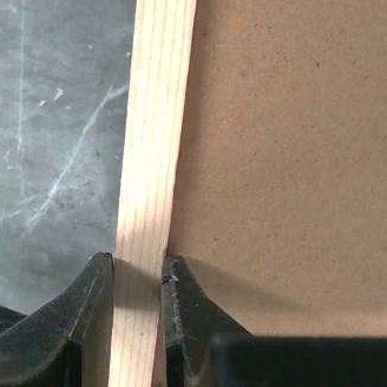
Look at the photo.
Of point 249,81 and point 115,134, the camera is farther from point 115,134.
The scene depth at the pale wood rail seen at 165,60 is 14.4 cm.
The estimated depth of point 358,9 from the camera is 15.3 cm.
Measured from the camera, point 98,203 is 30.5 cm away.
